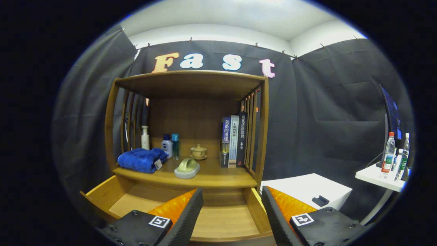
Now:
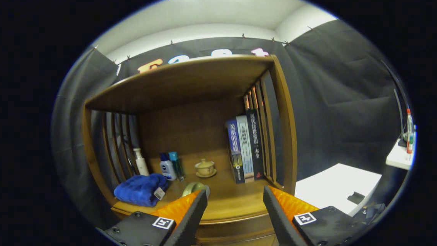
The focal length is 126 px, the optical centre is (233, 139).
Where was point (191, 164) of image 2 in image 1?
[187, 147]
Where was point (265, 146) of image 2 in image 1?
[248, 141]
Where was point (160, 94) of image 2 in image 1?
[179, 88]
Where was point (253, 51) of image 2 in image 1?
[261, 61]
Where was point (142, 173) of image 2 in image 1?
[144, 147]
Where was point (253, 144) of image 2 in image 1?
[239, 138]
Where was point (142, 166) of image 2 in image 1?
[146, 142]
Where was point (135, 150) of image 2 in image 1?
[143, 127]
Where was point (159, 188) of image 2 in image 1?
[159, 160]
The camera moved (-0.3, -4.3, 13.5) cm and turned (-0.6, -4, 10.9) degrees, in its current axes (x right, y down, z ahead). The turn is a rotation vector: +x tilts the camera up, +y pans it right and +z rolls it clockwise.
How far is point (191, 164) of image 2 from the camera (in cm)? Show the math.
Match in image 1: (187, 147)
Lens distortion: too large to triangulate
Depth by eye ~ 58.6 cm
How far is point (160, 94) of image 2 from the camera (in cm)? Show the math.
Match in image 1: (179, 88)
Lens distortion: too large to triangulate
Depth by eye ~ 35.2 cm
